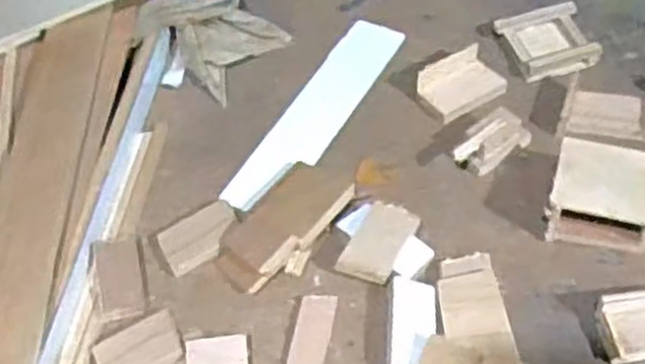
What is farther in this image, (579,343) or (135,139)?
(135,139)

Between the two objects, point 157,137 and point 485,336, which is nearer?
point 485,336

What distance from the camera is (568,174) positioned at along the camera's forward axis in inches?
31.38

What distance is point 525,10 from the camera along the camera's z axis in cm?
103.5

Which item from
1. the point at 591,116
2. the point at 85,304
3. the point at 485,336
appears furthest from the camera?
the point at 591,116

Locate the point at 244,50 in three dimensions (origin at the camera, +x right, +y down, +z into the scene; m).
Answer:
(-0.099, -0.165, 1.005)

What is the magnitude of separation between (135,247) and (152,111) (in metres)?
0.192

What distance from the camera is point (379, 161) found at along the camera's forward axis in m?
0.895

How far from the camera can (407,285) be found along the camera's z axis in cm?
77.8

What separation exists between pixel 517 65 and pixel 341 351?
430mm

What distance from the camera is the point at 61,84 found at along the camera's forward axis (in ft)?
3.030

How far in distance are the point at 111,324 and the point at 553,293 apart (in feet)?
1.450

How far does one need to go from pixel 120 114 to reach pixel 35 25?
0.548ft

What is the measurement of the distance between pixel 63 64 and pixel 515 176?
0.538m

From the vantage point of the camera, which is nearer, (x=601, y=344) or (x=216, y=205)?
(x=601, y=344)

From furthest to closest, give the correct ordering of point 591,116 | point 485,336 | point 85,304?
point 591,116
point 85,304
point 485,336

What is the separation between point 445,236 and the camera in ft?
2.725

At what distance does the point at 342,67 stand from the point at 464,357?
424mm

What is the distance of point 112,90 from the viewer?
932mm

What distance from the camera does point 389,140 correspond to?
91.3 cm

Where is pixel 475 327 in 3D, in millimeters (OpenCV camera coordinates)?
(145, 137, 745)

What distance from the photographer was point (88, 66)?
0.939 m

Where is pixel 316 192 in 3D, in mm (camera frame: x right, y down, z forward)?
(-7, 12, 869)
